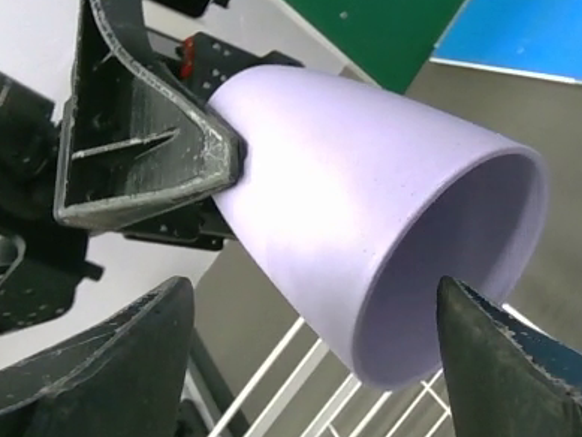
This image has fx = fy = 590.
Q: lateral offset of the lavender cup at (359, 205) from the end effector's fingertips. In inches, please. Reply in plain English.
The TCP must translate sideways to align with the lavender cup at (359, 205), by 0.4 in right.
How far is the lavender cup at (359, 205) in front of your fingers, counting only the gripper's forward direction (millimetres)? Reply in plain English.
Along the gripper's pointing direction, the lavender cup at (359, 205) lies ahead of the fingertips by 7 mm.
